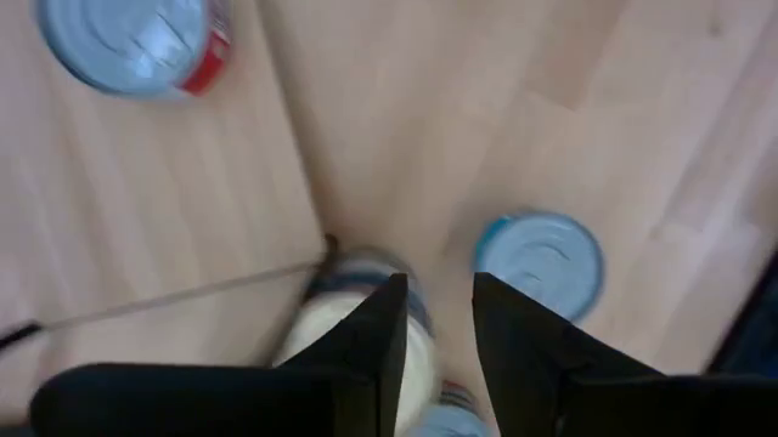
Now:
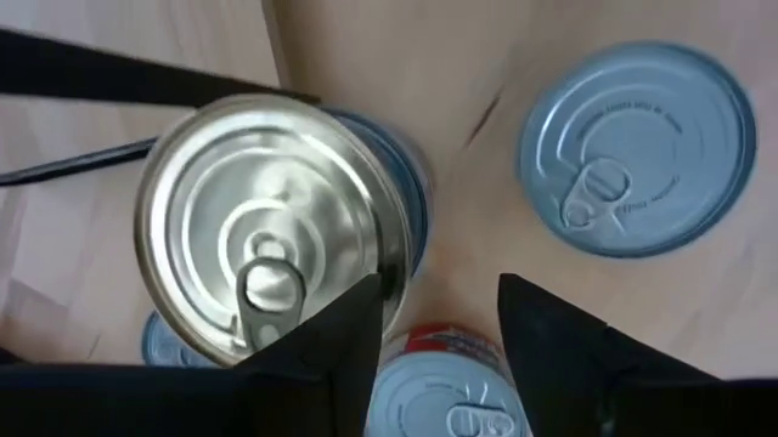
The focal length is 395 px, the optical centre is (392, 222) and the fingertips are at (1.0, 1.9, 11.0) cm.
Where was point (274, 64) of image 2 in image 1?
[315, 225]
